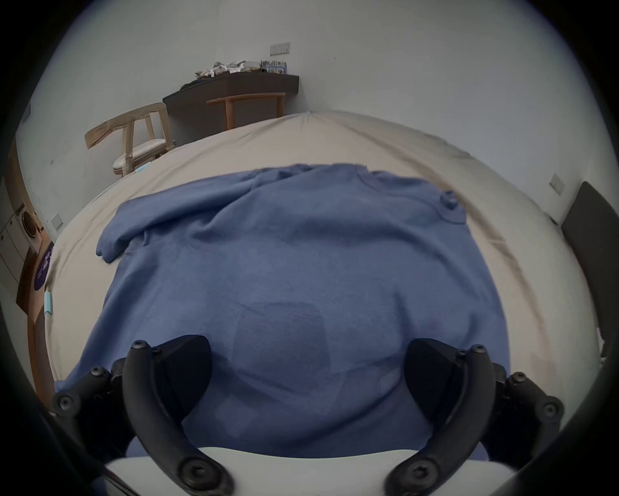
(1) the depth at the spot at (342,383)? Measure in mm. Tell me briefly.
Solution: I'd estimate 100 mm.
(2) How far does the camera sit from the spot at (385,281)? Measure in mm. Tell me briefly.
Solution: It's roughly 145 mm from the lens.
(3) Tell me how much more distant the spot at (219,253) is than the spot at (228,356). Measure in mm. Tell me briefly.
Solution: 58 mm behind.
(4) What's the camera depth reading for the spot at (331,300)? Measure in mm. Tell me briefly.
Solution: 136 mm from the camera.
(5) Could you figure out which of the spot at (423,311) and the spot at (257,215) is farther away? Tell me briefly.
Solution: The more distant is the spot at (257,215).
